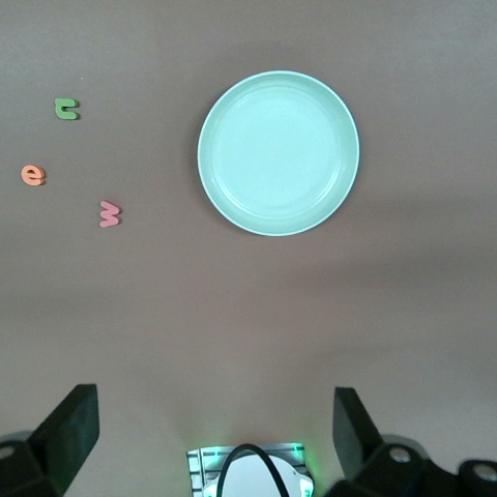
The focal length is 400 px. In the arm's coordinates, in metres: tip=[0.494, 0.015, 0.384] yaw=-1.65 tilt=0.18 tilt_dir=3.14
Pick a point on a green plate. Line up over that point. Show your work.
Green plate: pixel (278, 153)
Going straight down, the gripper lands at: (230, 212)
Offset right in the image ≈ 0.061 m
Offset up in the image ≈ 0.072 m
Image right, in the arm's axes = (cos(yaw), sin(yaw)) = (cos(-1.65), sin(-1.65)) = (-0.079, -0.997)
Image up, in the arm's axes = (-sin(yaw), cos(yaw)) = (0.997, -0.079)
Move = offset right × image right + offset up × image up = 0.061 × (-0.079, -0.997) + 0.072 × (0.997, -0.079) = (0.067, -0.067) m
Goal = tip + move = (0.494, 0.015) + (0.067, -0.067) = (0.561, -0.052) m
Length of the move = √(0.067² + (-0.067)²) = 0.095 m
Lined up to begin with (within 0.02 m)? 0.095 ≥ 0.02, so no
